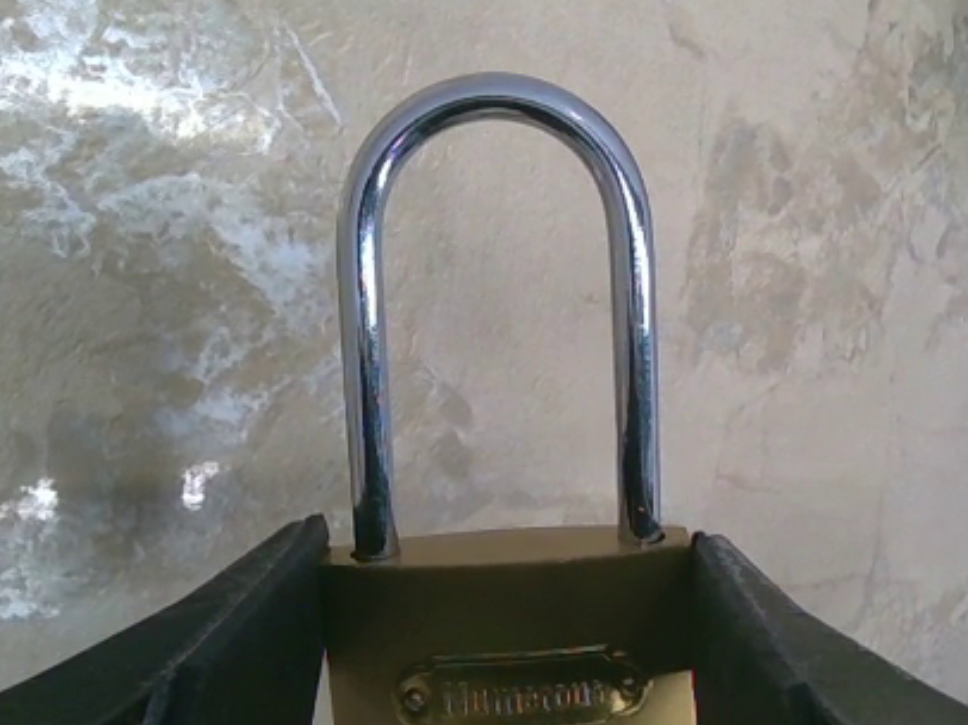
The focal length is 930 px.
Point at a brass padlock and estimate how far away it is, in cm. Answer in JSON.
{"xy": [509, 666], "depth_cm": 13.8}
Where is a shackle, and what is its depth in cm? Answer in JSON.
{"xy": [492, 94], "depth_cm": 13.5}
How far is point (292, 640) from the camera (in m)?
0.120
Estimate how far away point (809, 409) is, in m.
0.362
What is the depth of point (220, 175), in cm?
18.0
